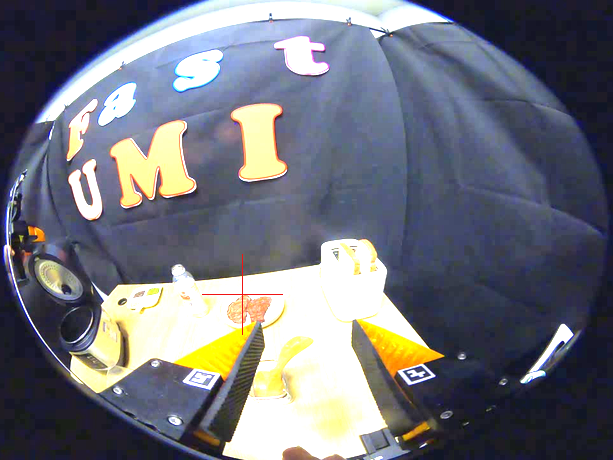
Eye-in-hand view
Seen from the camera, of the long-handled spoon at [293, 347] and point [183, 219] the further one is point [183, 219].
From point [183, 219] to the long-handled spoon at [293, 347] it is 26 inches.
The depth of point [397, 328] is 17 inches.
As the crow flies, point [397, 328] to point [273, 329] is 13 inches.
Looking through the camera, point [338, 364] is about 14 inches away.
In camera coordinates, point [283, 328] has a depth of 19 inches.
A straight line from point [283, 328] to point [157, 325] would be 17 inches long.
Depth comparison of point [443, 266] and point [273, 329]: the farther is point [443, 266].
